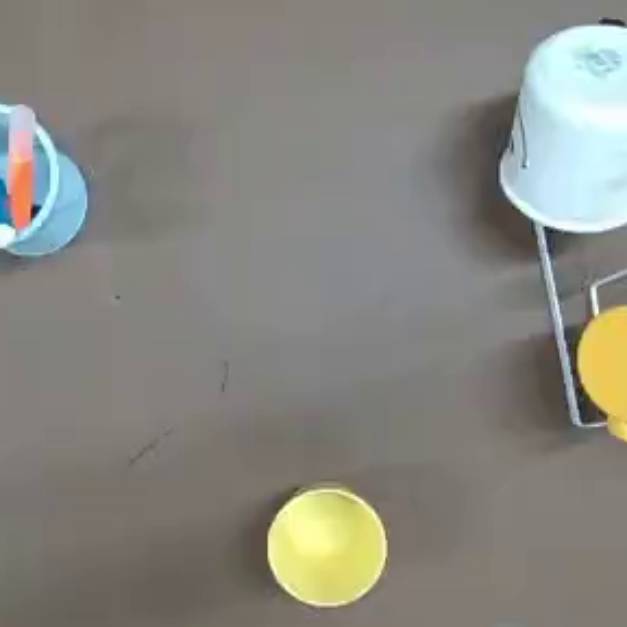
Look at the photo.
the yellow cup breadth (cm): 7.9
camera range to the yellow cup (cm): 58.0
